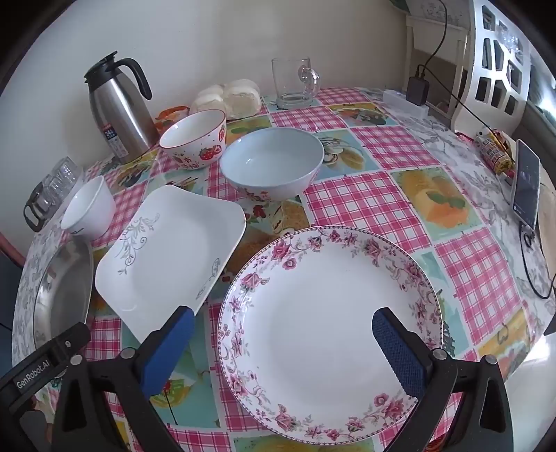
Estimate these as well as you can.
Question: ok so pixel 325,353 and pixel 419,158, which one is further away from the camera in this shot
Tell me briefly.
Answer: Pixel 419,158.

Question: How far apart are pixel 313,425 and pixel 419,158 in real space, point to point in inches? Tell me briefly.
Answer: approx 14.6 inches

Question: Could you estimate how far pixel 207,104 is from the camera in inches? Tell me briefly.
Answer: Depth: 13.2 inches.

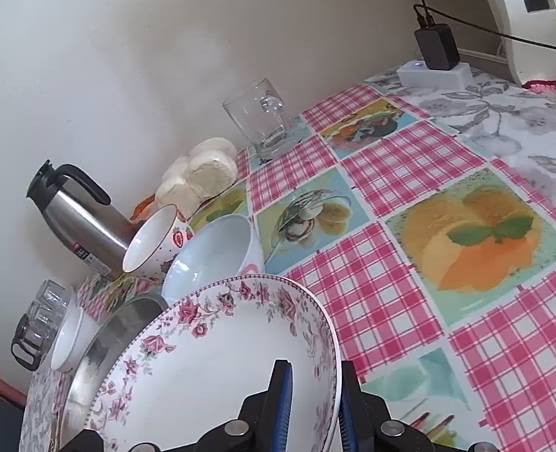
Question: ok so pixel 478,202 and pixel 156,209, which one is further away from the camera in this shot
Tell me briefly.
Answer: Pixel 156,209.

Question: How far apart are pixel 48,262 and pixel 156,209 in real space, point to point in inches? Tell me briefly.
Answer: approx 19.4 inches

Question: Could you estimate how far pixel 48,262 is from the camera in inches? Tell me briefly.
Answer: Depth: 28.2 inches.

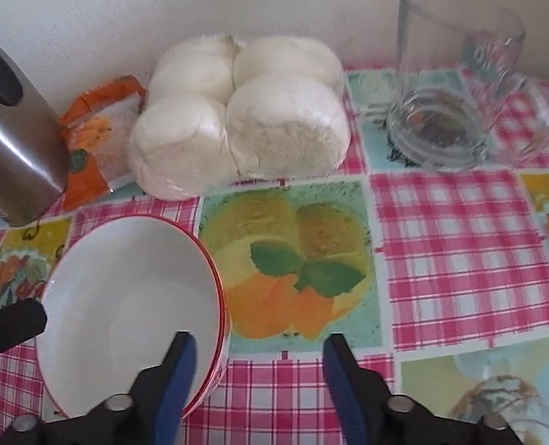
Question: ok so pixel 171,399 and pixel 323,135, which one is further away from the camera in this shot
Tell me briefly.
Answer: Pixel 323,135.

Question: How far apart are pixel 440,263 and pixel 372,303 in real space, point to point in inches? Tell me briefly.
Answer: approx 2.0 inches

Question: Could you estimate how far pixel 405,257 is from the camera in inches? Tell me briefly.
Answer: Depth: 7.5 inches.

